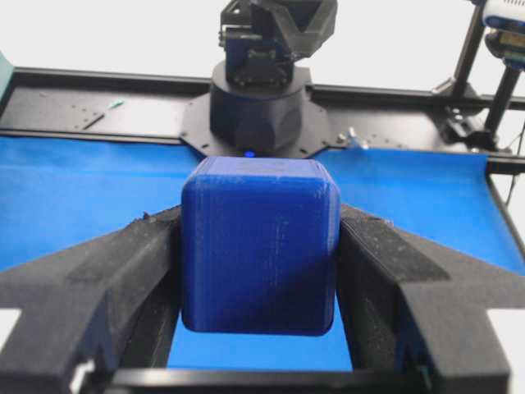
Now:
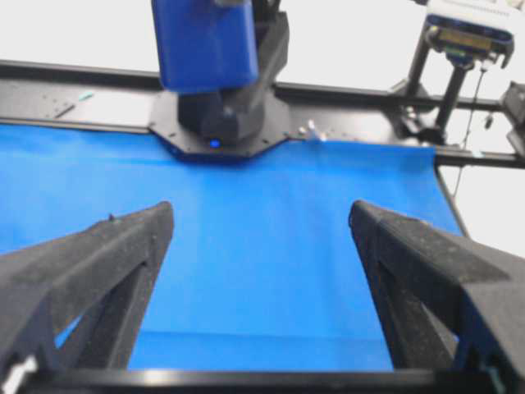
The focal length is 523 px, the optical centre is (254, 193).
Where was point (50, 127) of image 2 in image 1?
[79, 139]
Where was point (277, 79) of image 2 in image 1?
[313, 80]
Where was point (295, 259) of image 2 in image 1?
hidden
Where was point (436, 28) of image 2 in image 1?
[496, 30]
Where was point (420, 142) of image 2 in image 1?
[469, 147]
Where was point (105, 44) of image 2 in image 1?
[135, 48]
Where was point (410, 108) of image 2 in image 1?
[457, 110]
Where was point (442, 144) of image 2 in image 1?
[493, 149]
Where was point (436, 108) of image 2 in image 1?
[486, 109]
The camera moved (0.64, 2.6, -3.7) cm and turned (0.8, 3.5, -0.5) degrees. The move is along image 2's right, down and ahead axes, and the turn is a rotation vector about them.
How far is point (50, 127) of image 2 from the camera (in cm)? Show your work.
In image 1: (79, 139)
Lens distortion: small
With the camera's turn undone = (79, 139) rotated by (-0.8, -3.5, 0.5) degrees = (43, 144)
Shift in y = 144 − 127 = 17 px
Pixels from centre = 144 − 193 = -49 px
Depth = (focal length × move down − pixels from centre × move ahead) ÷ shift = (523 × 2.6 − (-49) × (-3.7)) ÷ 17 = (1359.8 − 181.3) ÷ 17 = 1178.5 ÷ 17 = 69.3 cm
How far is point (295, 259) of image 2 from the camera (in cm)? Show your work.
In image 1: hidden, so can't triangulate
Depth by eye ≈ 57.6 cm
